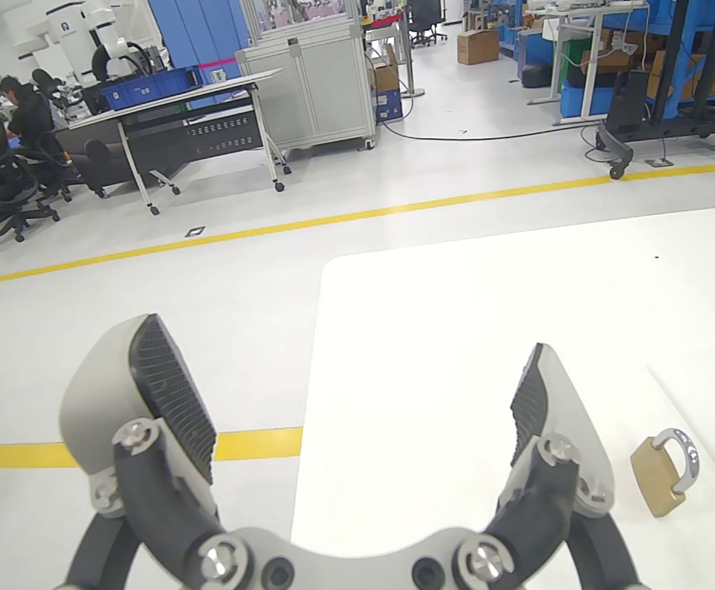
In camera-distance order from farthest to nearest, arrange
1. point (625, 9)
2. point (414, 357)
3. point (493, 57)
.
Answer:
point (493, 57), point (625, 9), point (414, 357)

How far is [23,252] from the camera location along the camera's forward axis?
298.1 cm

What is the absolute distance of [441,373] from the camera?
0.339 metres

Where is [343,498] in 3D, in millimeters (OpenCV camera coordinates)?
(-11, 160, 266)

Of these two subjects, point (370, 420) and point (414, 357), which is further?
point (414, 357)

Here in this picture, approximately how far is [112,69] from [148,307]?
8.715 ft

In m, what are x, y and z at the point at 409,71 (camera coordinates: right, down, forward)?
(0.606, -2.605, 4.329)

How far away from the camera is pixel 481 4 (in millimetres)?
6263

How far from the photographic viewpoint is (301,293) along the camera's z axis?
1748 mm

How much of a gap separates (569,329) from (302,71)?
10.172 feet

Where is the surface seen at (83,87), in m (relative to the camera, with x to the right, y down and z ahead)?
(-2.448, -1.858, 3.205)

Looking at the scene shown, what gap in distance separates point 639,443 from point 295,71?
3229 mm

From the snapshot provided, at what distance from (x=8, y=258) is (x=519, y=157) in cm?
416.7

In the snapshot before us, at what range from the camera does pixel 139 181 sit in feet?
9.293

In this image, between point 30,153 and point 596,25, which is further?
point 30,153

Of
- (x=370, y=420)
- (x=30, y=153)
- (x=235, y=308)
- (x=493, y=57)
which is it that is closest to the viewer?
(x=370, y=420)

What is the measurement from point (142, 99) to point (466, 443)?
3080 mm

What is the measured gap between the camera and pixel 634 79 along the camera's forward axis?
197.1 centimetres

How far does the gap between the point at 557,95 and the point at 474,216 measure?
90.52 inches

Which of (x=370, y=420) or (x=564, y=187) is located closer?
(x=370, y=420)

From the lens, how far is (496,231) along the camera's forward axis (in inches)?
72.37

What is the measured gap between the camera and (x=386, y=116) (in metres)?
3.598

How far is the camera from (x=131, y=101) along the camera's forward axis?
250.0 centimetres
